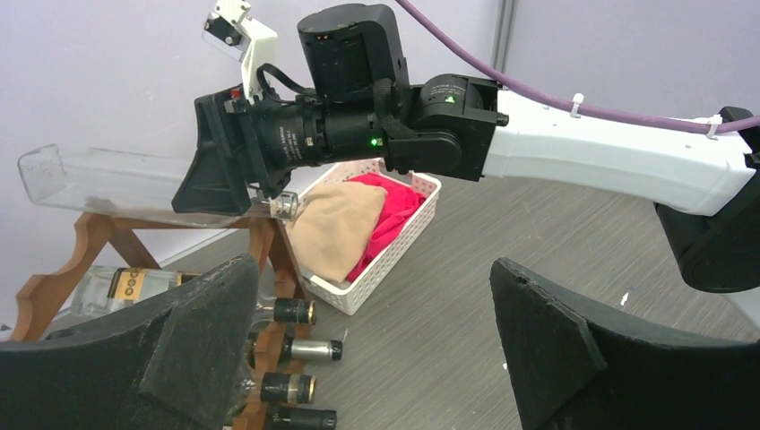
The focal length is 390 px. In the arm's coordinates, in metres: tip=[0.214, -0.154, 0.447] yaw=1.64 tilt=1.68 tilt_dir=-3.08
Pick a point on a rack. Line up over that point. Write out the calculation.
Rack: at (46, 291)
Going straight down, the gripper lands: below the picture
Error right in the picture ≈ -0.346 m
Error up in the picture ≈ 0.130 m
Picture right, in the arm's axes = (cos(yaw), sin(yaw)) = (cos(1.64), sin(1.64)) = (-0.069, 0.998)
Picture up, in the arm's axes = (-sin(yaw), cos(yaw)) = (-0.998, -0.069)
Move = error right × picture right + error up × picture up = -0.346 × (-0.069, 0.998) + 0.130 × (-0.998, -0.069) = (-0.106, -0.354) m
Target = tip + move = (0.214, -0.154) + (-0.106, -0.354) = (0.108, -0.508) m
Length of the move = √((-0.106)² + (-0.354)²) = 0.370 m
Lined up before the move (within 0.02 m)? 0.370 ≥ 0.02, so no
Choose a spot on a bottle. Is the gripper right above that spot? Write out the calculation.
Bottle: at (115, 287)
Going straight down, the gripper lands: below the picture
Error right in the picture ≈ -0.328 m
Error up in the picture ≈ 0.174 m
Picture right, in the arm's axes = (cos(yaw), sin(yaw)) = (cos(1.64), sin(1.64)) = (-0.069, 0.998)
Picture up, in the arm's axes = (-sin(yaw), cos(yaw)) = (-0.998, -0.069)
Move = error right × picture right + error up × picture up = -0.328 × (-0.069, 0.998) + 0.174 × (-0.998, -0.069) = (-0.151, -0.339) m
Target = tip + move = (0.214, -0.154) + (-0.151, -0.339) = (0.063, -0.493) m
Length of the move = √((-0.151)² + (-0.339)²) = 0.371 m
Lined up (within 0.02 m)? 0.371 ≥ 0.02, so no
